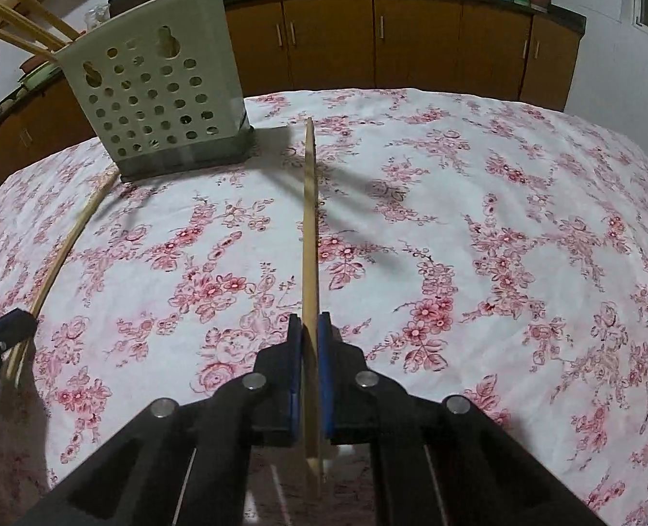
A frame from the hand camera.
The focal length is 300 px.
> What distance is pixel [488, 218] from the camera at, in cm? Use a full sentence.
Pixel [488, 218] is at a depth of 17.0 cm.
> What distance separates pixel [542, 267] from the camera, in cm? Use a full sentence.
The distance between the lens and pixel [542, 267] is 14.3 cm.
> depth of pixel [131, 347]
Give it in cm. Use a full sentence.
The depth of pixel [131, 347] is 13.1 cm.
